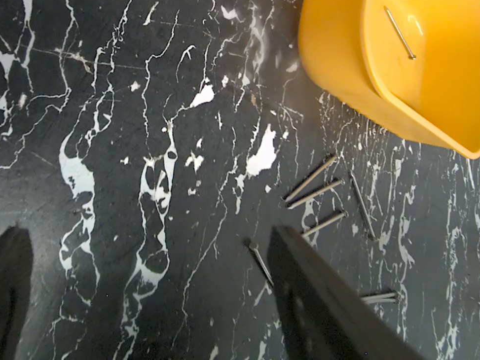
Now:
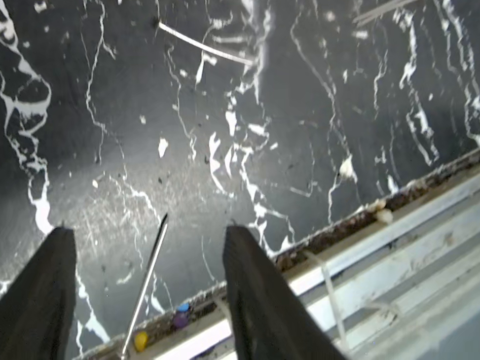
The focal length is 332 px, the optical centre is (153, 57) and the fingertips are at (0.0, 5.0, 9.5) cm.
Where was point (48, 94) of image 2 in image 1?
[165, 268]
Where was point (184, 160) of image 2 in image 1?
out of view
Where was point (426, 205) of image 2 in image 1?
out of view
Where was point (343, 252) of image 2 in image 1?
out of view
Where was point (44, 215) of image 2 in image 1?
out of view
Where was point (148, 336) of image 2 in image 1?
out of view
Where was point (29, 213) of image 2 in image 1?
out of view
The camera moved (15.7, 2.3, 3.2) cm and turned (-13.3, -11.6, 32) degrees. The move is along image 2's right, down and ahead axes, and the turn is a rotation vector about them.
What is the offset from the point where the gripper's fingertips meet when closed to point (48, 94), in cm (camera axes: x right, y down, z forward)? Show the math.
Same point in image 1: (165, 268)
Lens distortion: small
Corrected for the turn = (165, 268) rotated by (13.3, 11.6, -32) degrees = (312, 131)
Shift in x = 312 - 48 = 264 px
Pixels from centre = 312 - 153 = 159 px
Depth = (focal length * move right - pixels from centre * move ahead) / shift = (332 * 15.7 - 159 * 3.2) / 264 = (5212.4 - 508.8) / 264 = 4703.6 / 264 = 17.8 cm
Right of the camera = (x - centre x) * depth / focal length = (48 - 153) * 17.8 / 332 = -5.6 cm
Down from the camera = (y - centre y) * depth / focal length = (94 - 57) * 17.8 / 332 = 2.0 cm
Offset = (right, down, depth) - fingertips = (-5.6, 2.0, 17.8) - (0.0, 5.0, 9.5) = (-5.6, -3.0, 8.3) cm
Between the fingers? no
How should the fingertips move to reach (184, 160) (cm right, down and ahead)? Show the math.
Same point in image 1: out of view, so can't triangulate
Depth by eye ~ 20.2 cm
Right of the camera ~ 1.9 cm
Down from the camera ~ 5.9 cm
Offset = (right, down, depth) - fingertips = (1.9, 5.9, 20.2) - (0.0, 5.0, 9.5) = (1.9, 0.9, 10.7) cm
Between the fingers? no
